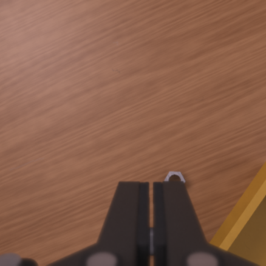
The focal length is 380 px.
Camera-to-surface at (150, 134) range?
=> Approximately 20.9 cm.
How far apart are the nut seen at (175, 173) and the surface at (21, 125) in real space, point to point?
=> Approximately 9.4 cm.
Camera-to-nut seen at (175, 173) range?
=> Approximately 19.9 cm.
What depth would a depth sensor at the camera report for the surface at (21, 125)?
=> Approximately 22.3 cm.
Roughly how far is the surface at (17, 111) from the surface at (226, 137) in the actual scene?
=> Approximately 12.0 cm.
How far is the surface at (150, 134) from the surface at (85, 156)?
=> Approximately 3.9 cm.
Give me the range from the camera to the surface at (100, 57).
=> Approximately 21.8 cm.
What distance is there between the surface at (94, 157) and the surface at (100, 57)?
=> Approximately 5.7 cm.
